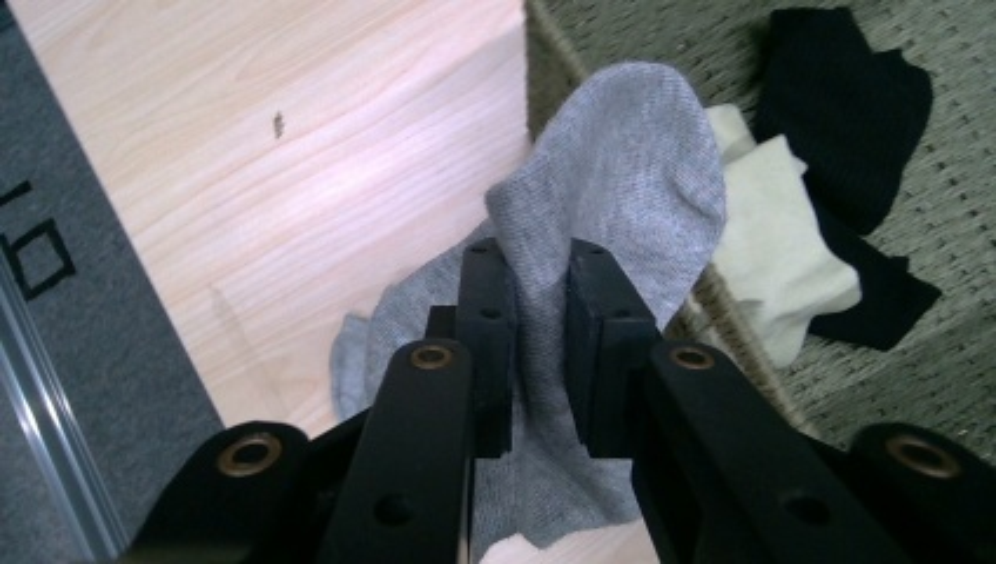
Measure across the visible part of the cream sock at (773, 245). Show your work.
Actual span ≈ 12.2 cm
Edges: (707, 113), (811, 321)
Span in the image = √((811 - 707)² + (321 - 113)²) = 233 px
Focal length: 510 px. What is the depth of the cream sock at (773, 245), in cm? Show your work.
Depth = focal length · actual span / span in the image = 510 · 12.2 / 233 = 26.7 cm
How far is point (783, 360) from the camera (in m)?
0.264
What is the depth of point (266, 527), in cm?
5.0
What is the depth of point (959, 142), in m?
0.281
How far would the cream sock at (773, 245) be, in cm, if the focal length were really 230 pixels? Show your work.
Depth = focal length · actual span / span in the image = 230 · 12.2 / 233 = 12.0 cm
